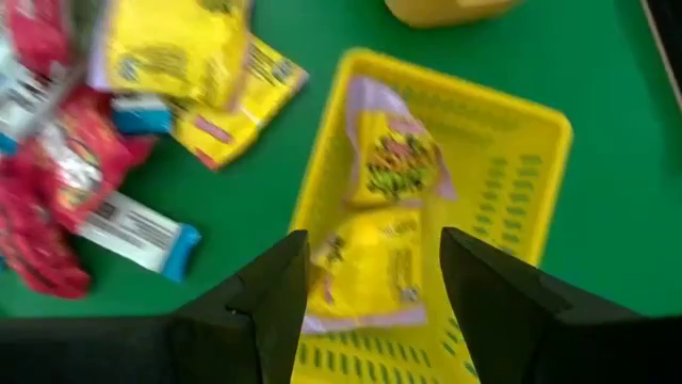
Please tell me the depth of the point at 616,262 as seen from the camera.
223 millimetres.
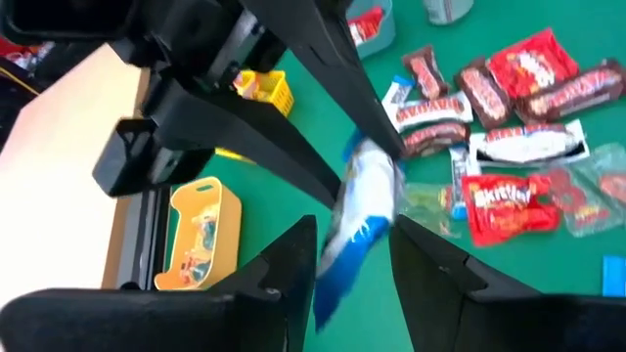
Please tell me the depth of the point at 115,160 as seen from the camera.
142 millimetres.
